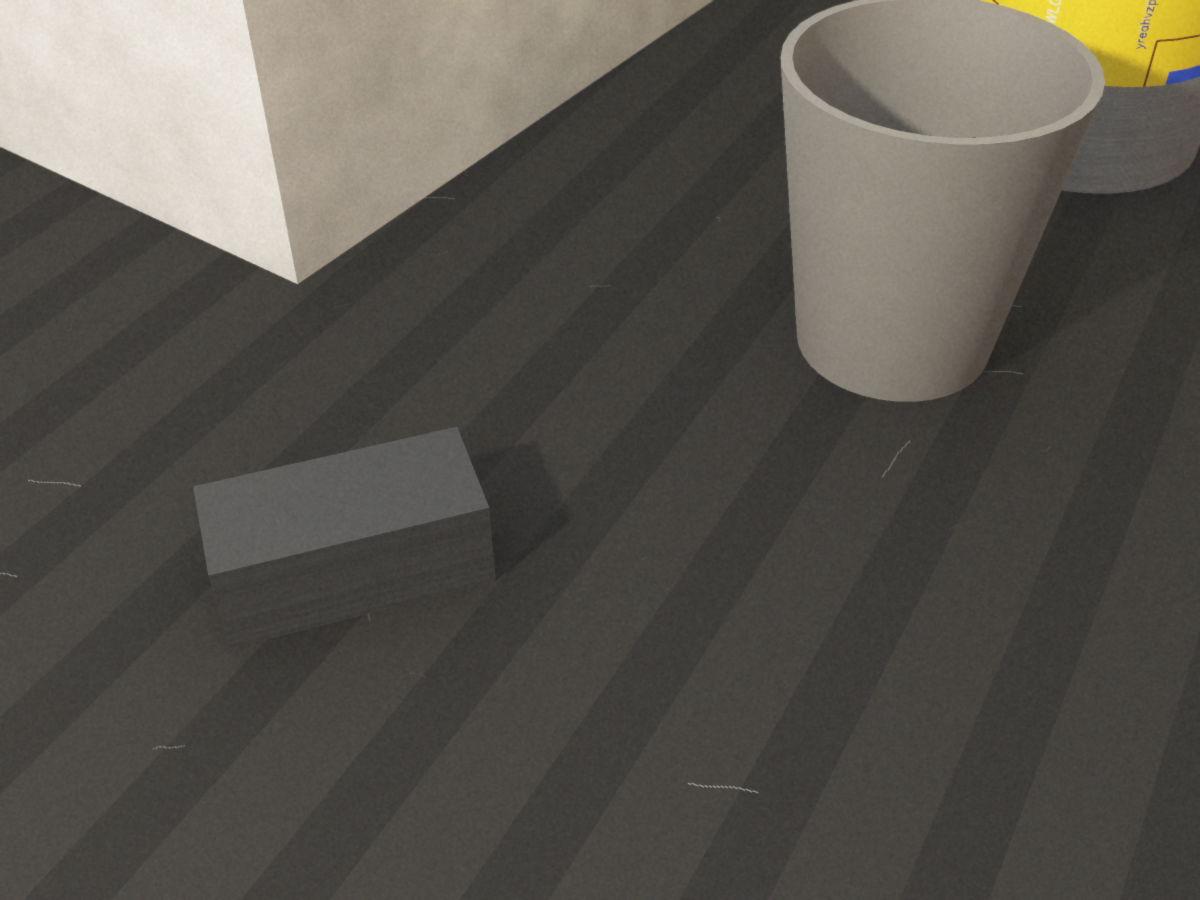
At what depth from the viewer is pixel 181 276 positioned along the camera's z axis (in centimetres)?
43.6

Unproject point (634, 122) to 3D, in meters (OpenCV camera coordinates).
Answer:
(0.013, -0.122, 0.506)

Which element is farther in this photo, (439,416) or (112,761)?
(439,416)

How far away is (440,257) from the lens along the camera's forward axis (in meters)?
0.443

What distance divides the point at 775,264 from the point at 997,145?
0.411 ft

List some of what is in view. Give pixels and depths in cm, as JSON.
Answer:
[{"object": "block", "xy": [344, 535], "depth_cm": 31.5}]

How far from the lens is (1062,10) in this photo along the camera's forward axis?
43.2 cm

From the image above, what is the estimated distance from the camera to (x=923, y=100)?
39.1 centimetres

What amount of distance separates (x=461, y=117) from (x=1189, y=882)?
1.068 ft

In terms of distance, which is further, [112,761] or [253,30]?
[253,30]

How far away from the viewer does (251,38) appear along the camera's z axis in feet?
1.236

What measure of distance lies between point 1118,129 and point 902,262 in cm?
15.1

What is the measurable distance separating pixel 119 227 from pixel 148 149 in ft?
0.107

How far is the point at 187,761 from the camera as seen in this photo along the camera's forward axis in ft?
0.986

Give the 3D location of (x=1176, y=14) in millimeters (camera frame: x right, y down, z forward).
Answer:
(180, -136, 424)

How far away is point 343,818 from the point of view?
0.950 feet

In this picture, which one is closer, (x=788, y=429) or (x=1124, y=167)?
(x=788, y=429)

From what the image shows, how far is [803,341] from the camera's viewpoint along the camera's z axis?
39.9 centimetres
